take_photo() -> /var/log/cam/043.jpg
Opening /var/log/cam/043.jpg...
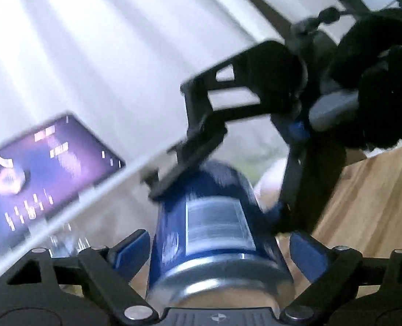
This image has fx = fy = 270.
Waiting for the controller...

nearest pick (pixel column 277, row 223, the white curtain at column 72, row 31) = pixel column 277, row 223
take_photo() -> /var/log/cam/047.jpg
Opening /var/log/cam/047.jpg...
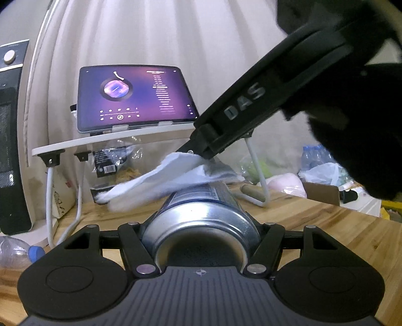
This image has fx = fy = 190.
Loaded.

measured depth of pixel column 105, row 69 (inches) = 12.3
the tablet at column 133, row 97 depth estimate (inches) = 12.5
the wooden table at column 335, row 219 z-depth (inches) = 11.0
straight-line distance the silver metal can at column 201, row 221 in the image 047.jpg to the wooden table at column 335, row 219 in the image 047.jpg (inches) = 12.8
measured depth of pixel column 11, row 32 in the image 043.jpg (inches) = 28.4
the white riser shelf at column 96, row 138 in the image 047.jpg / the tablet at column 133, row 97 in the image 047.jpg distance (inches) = 4.4
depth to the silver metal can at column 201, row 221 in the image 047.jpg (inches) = 3.5
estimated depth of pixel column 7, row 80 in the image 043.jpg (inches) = 27.0
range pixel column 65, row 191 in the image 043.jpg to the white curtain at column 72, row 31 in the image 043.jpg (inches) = 29.1
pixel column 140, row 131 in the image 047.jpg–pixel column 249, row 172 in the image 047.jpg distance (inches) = 24.2
